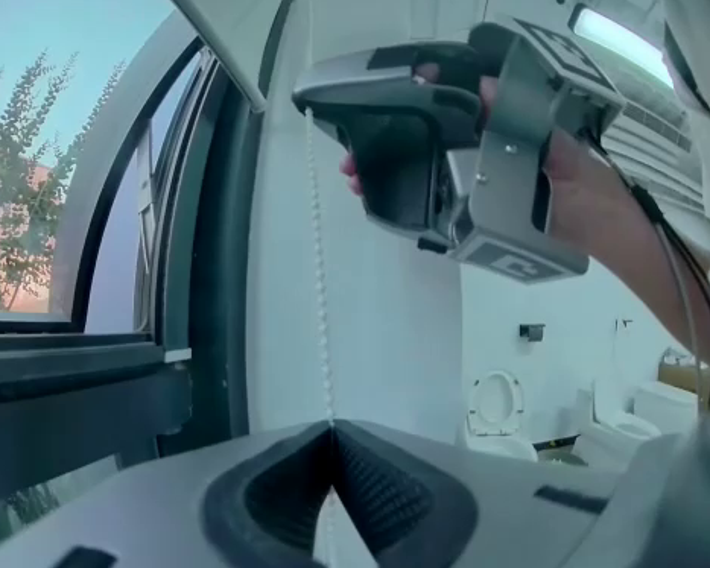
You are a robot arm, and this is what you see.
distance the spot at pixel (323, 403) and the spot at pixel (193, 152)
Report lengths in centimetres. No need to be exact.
31
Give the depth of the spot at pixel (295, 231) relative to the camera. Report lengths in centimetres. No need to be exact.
25
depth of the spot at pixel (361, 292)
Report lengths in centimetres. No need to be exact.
23
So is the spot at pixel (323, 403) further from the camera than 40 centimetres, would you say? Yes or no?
no
